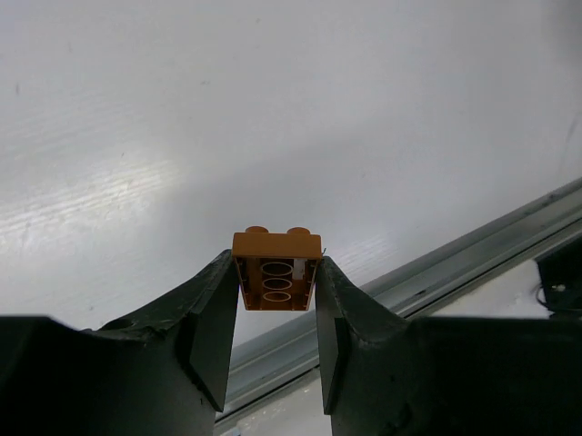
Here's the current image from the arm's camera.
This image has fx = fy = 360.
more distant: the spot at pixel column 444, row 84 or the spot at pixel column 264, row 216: spot at pixel column 444, row 84
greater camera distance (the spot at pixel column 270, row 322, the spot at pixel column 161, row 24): spot at pixel column 270, row 322
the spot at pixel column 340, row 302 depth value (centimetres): 9.1
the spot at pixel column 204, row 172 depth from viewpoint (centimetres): 32.0
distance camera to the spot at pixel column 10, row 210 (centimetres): 27.6
